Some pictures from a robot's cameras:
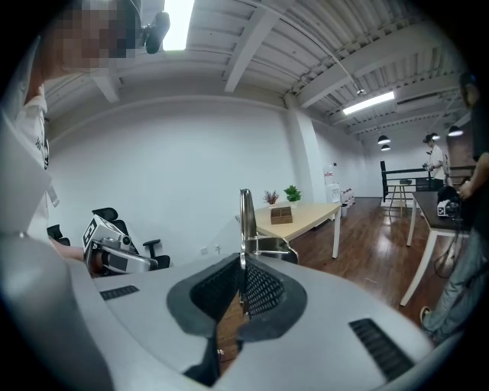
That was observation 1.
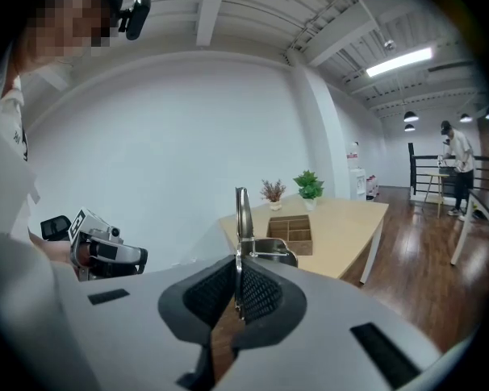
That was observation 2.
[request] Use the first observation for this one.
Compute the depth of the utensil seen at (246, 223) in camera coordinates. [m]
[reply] 0.12
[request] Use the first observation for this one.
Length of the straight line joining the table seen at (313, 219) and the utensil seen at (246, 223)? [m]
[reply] 1.00
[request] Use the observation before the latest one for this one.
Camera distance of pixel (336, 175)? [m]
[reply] 2.79
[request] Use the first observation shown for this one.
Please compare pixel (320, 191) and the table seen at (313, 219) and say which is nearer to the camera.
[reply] table seen at (313, 219)
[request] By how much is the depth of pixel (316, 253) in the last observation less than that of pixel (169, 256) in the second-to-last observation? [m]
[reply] 0.85
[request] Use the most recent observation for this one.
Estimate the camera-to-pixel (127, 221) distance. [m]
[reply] 0.83
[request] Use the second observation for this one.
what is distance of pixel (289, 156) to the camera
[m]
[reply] 1.40
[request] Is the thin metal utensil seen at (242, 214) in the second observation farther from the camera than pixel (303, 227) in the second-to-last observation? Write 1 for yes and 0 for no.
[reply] 0
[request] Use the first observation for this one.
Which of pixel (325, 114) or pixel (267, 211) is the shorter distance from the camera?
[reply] pixel (267, 211)
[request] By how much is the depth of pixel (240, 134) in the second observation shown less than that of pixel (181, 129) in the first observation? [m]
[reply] 0.18
